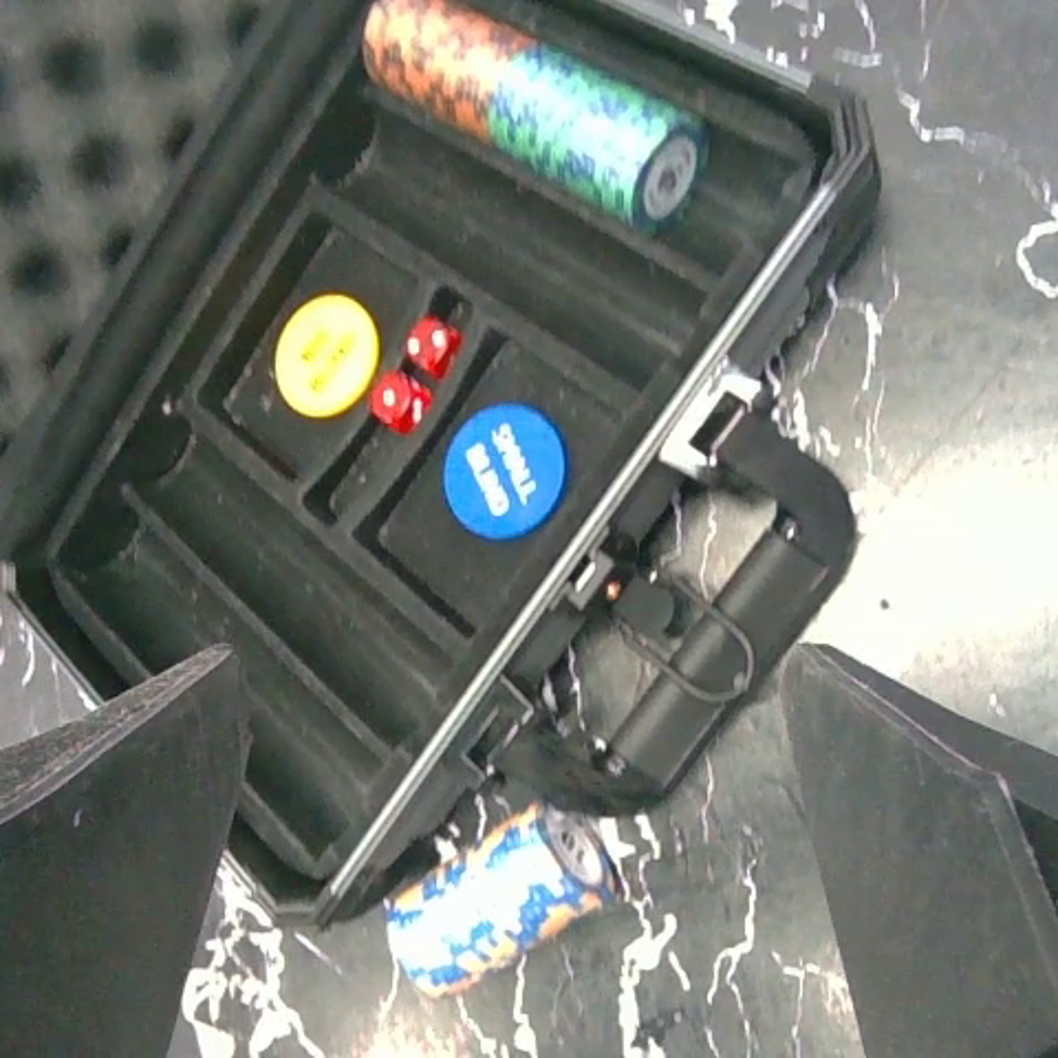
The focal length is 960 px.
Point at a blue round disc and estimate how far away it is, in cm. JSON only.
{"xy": [505, 461], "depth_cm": 34.9}
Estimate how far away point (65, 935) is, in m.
0.089
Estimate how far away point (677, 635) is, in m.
0.317
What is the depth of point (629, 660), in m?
0.333
